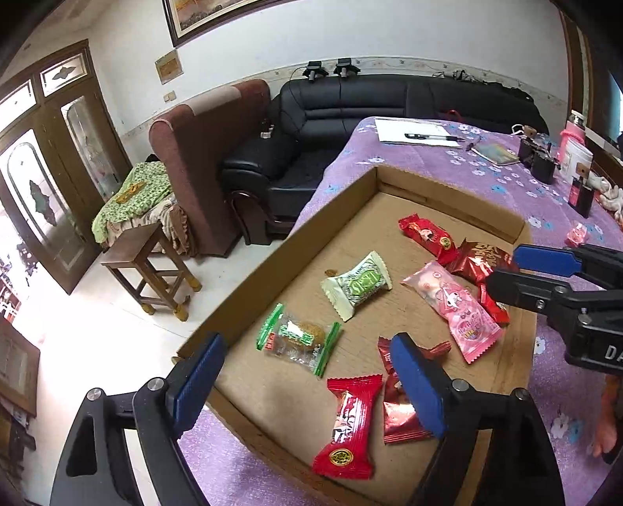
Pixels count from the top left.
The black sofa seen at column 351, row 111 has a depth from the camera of 1.26 m.
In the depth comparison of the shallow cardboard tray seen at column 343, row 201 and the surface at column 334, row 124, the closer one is the shallow cardboard tray seen at column 343, row 201.
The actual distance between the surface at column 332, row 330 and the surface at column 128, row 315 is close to 1.68 m.
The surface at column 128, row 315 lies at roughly 1.24 m from the camera.
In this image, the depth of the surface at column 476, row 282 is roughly 0.18 m.
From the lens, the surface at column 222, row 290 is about 1.27 m away.
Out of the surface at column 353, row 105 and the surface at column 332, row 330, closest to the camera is the surface at column 332, row 330.
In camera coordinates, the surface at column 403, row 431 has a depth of 0.11 m.
